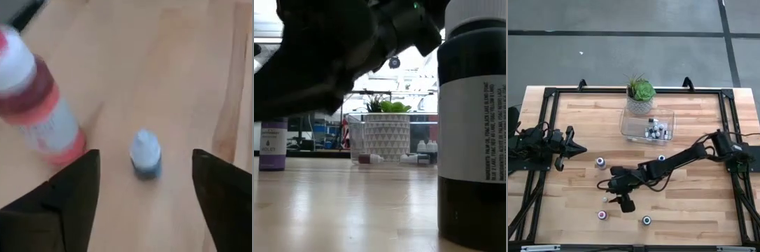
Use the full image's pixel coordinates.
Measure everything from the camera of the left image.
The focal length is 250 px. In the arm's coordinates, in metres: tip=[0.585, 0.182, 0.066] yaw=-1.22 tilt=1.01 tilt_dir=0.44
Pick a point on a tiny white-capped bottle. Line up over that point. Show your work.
Tiny white-capped bottle: pixel (145, 155)
Spot straight below the gripper: (155, 199)
Error right in the image ≈ -0.003 m
Error up in the image ≈ 0.012 m
Image right, in the arm's axes = (cos(yaw), sin(yaw)) = (cos(-1.22), sin(-1.22)) = (0.344, -0.939)
Image up, in the arm's axes = (-sin(yaw), cos(yaw)) = (0.939, 0.344)
Move = error right × image right + error up × image up = -0.003 × (0.344, -0.939) + 0.012 × (0.939, 0.344) = (0.010, 0.007) m
Target = tip + move = (0.585, 0.182) + (0.010, 0.007) = (0.595, 0.189) m
Distance to move = √(0.010² + 0.007²) = 0.012 m
Lined up before the move (within 0.02 m)? 0.012 < 0.02, so yes
